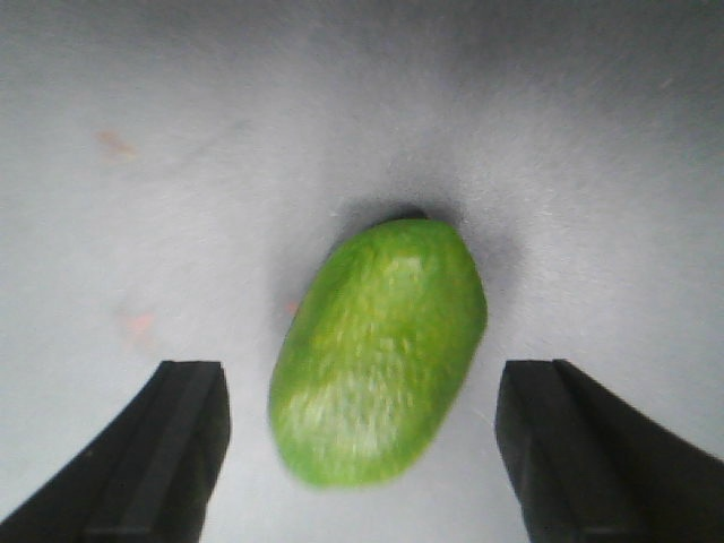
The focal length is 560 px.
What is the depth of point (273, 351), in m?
0.192
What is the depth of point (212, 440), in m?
0.103
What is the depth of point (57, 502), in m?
0.075
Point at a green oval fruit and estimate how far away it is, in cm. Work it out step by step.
Location: (386, 333)
Endpoints: (311, 483), (442, 222)
Span in the image = √((442 − 311)² + (483 − 222)²) = 292 px
True span ≈ 8.1 cm
Depth = focal length × true span / span in the image = 560 × 8.1 / 292 = 15.5 cm
